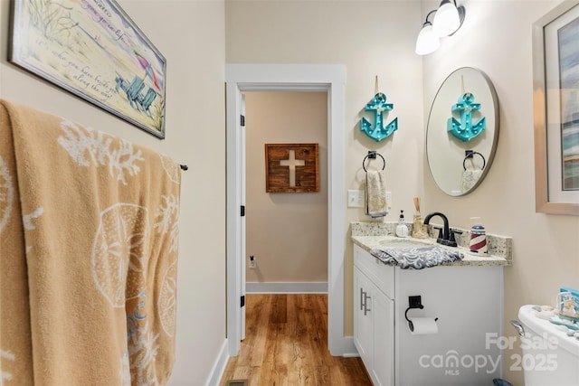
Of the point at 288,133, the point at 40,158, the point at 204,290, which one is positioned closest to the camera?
the point at 40,158

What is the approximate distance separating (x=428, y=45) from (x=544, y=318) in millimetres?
1573

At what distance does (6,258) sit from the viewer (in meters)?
0.38

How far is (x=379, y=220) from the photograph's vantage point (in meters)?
1.92

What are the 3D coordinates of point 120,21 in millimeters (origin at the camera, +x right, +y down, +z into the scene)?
(-466, -475, 734)

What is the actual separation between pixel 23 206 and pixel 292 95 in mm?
2965

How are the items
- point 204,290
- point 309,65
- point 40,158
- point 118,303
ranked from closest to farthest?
point 40,158 → point 118,303 → point 204,290 → point 309,65

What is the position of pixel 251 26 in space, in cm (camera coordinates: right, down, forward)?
(-28, -122, 194)

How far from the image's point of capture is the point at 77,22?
580mm

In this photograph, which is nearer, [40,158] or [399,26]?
[40,158]

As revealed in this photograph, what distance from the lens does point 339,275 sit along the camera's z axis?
191 centimetres

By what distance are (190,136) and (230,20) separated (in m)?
1.19

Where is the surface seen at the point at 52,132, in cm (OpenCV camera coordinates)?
(-38, -10, 42)

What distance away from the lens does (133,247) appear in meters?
0.61

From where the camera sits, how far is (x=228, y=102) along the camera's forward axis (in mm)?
1927

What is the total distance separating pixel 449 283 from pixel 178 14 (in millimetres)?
1695

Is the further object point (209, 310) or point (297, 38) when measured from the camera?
point (297, 38)

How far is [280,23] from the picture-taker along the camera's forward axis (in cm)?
194

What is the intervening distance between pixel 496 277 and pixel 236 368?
1.61 meters

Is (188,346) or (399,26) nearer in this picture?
(188,346)

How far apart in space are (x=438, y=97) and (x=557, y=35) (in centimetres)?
76

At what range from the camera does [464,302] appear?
123 cm

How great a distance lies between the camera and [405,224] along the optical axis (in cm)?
189
